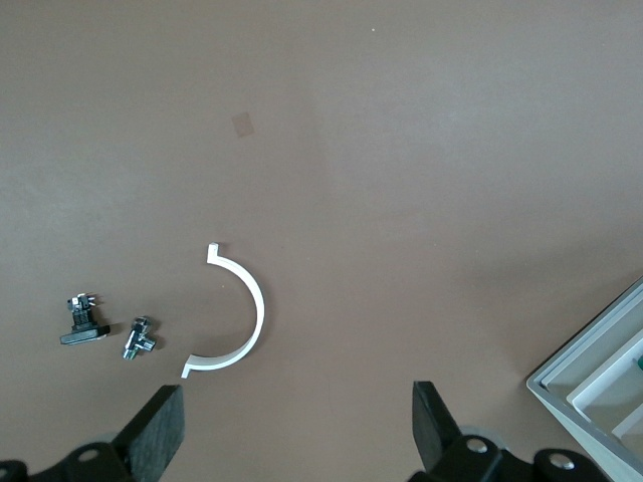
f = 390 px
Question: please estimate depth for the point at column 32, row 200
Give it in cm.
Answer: Roughly 52.4cm from the viewpoint.

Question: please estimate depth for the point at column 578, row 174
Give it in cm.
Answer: Roughly 55.5cm from the viewpoint.

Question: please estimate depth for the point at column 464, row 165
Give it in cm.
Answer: Roughly 54.7cm from the viewpoint.

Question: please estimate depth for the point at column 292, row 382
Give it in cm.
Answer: Roughly 57.3cm from the viewpoint.

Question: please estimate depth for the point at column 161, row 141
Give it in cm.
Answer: Roughly 52.4cm from the viewpoint.

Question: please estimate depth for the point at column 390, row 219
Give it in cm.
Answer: Roughly 55.1cm from the viewpoint.

